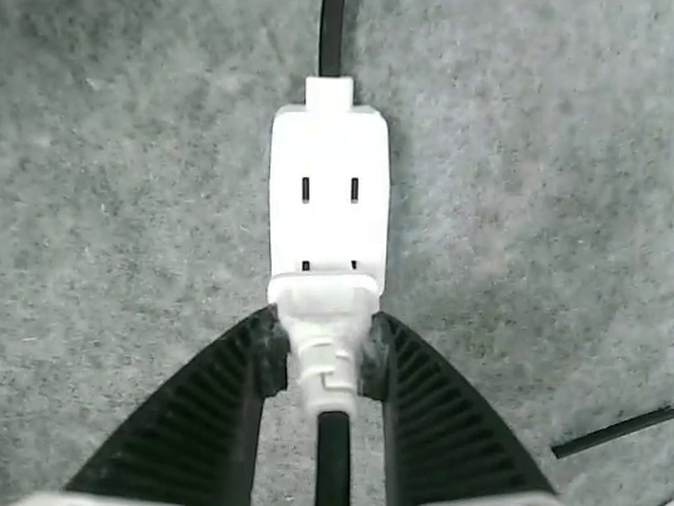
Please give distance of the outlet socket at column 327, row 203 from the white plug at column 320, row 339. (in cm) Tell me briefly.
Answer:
~3.7 cm
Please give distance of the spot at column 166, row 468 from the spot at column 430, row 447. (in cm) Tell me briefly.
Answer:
~4.0 cm
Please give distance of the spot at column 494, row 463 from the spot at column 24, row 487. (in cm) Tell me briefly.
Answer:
~17.7 cm
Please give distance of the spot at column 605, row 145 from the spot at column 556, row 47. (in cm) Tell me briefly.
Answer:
~3.1 cm
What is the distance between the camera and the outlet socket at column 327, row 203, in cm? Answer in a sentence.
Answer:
The camera is 14.0 cm from the outlet socket at column 327, row 203.
